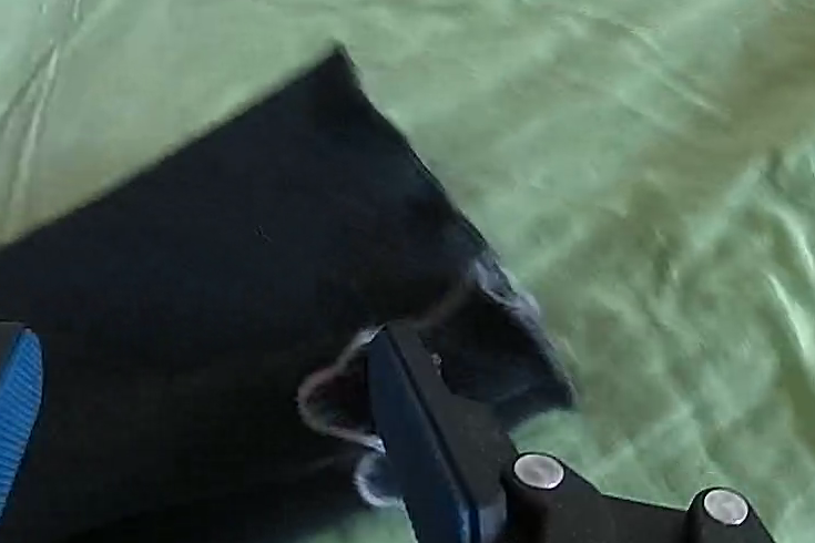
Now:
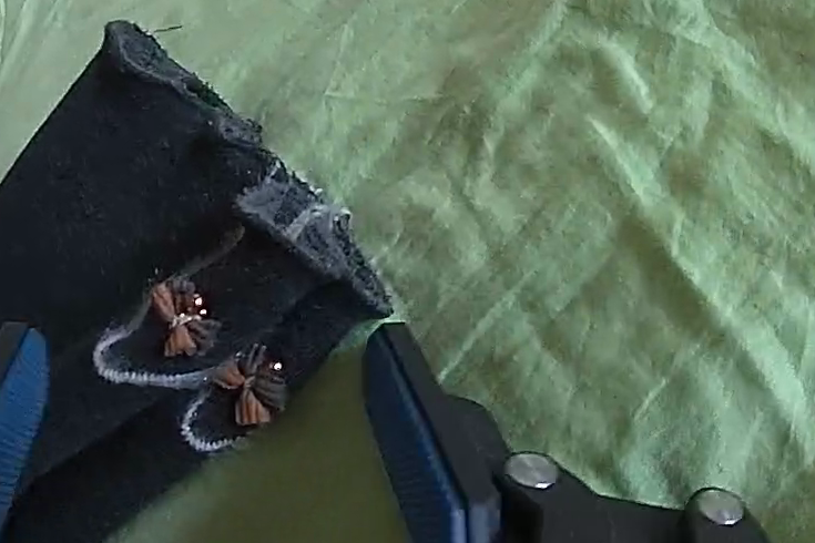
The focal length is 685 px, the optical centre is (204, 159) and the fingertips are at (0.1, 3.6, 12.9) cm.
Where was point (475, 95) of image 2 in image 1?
[669, 227]
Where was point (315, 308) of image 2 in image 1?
[527, 396]
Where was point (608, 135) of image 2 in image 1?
[781, 292]
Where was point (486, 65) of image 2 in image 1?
[679, 202]
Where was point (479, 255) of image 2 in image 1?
[660, 366]
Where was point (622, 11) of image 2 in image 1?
[802, 192]
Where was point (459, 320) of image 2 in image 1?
[637, 420]
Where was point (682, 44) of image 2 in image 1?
out of view
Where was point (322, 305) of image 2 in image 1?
[534, 394]
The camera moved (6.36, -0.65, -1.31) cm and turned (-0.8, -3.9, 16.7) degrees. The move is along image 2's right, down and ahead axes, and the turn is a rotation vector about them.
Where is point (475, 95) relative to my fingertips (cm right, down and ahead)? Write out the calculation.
Same point in image 1: (669, 227)
Lens distortion: too large to triangulate
Depth by eye ≈ 14.7 cm
Right of the camera ≈ 6.2 cm
Down from the camera ≈ -1.5 cm
Offset = (right, down, depth) - fingertips = (6.2, -1.5, 14.7) - (0.1, 3.6, 12.9) = (6.1, -5.1, 1.8) cm
Between the fingers? no
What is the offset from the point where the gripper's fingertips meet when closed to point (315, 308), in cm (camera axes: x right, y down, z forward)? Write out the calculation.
Same point in image 1: (527, 396)
Lens distortion: too large to triangulate
Depth by eye ≈ 13.7 cm
Right of the camera = (x - centre x) × depth / focal length = (315 - 204) × 13.7 / 685 = 2.2 cm
Down from the camera = (y - centre y) × depth / focal length = (308 - 159) × 13.7 / 685 = 3.0 cm
Offset = (right, down, depth) - fingertips = (2.2, 3.0, 13.7) - (0.1, 3.6, 12.9) = (2.1, -0.6, 0.8) cm
Between the fingers? maybe
